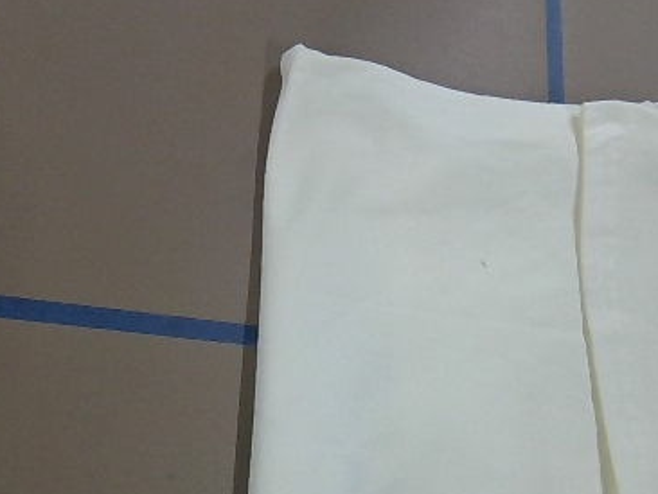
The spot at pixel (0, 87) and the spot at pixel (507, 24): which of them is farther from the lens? the spot at pixel (507, 24)
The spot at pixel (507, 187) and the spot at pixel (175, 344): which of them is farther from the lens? the spot at pixel (507, 187)
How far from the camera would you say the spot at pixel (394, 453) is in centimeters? 39 cm
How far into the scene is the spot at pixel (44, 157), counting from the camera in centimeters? 39 cm
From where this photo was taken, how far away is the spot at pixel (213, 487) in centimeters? 37 cm
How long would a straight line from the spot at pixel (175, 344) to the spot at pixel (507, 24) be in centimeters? 27 cm
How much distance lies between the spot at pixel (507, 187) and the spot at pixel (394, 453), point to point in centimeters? 15 cm
